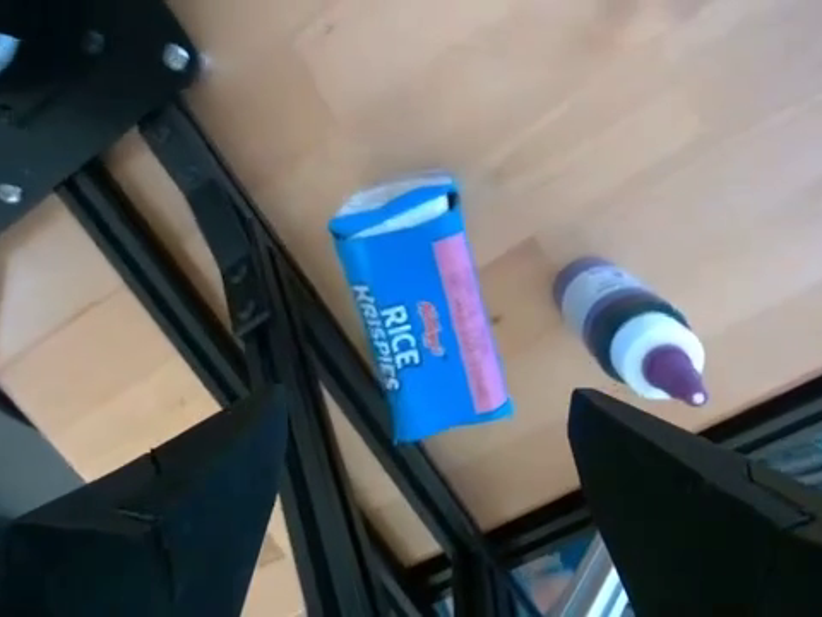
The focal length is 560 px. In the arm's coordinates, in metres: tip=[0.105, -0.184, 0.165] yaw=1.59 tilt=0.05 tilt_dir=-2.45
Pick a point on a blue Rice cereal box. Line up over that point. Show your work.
Blue Rice cereal box: pixel (398, 225)
Where the gripper would land: (417, 326)
Gap right in the picture ~ -0.005 m
Gap up in the picture ~ 0.029 m
Picture right, in the arm's axes = (cos(yaw), sin(yaw)) = (cos(1.59), sin(1.59)) = (-0.019, 1.000)
Picture up, in the arm's axes = (-sin(yaw), cos(yaw)) = (-1.000, -0.019)
Move = gap right * picture right + gap up * picture up = -0.005 * (-0.019, 1.000) + 0.029 * (-1.000, -0.019) = (-0.029, -0.006) m
New position = tip + move = (0.105, -0.184) + (-0.029, -0.006) = (0.076, -0.190) m
Distance to move = sqrt((-0.029)**2 + (-0.006)**2) = 0.030 m
Lined up to begin with (within 0.02 m)? 0.030 >= 0.02, so no
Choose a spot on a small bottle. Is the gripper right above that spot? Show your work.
Small bottle: pixel (641, 341)
Where the gripper would land: (417, 326)
Gap right in the picture ~ 0.079 m
Gap up in the picture ~ -0.016 m
Picture right, in the arm's axes = (cos(yaw), sin(yaw)) = (cos(1.59), sin(1.59)) = (-0.019, 1.000)
Picture up, in the arm's axes = (-sin(yaw), cos(yaw)) = (-1.000, -0.019)
Move = gap right * picture right + gap up * picture up = 0.079 * (-0.019, 1.000) + (-0.016) * (-1.000, -0.019) = (0.014, 0.079) m
New position = tip + move = (0.105, -0.184) + (0.014, 0.079) = (0.119, -0.105) m
Distance to move = sqrt(0.014**2 + 0.079**2) = 0.080 m
Lined up (within 0.02 m)? 0.080 >= 0.02, so no
